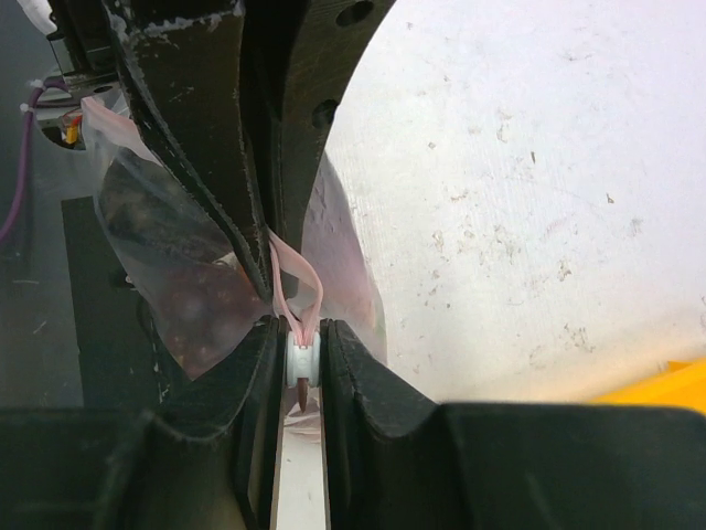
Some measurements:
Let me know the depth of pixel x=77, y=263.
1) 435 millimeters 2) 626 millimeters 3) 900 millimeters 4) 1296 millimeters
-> 1
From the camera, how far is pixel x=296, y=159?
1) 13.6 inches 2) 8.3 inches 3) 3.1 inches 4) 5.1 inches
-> 4
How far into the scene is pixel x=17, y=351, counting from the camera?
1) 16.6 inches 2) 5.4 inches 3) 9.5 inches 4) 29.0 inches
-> 1
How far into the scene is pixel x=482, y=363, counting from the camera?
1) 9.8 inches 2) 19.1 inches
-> 2
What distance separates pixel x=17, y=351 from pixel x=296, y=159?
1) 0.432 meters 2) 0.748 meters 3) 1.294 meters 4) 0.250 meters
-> 1
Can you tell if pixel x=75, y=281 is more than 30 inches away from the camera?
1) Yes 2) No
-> 2
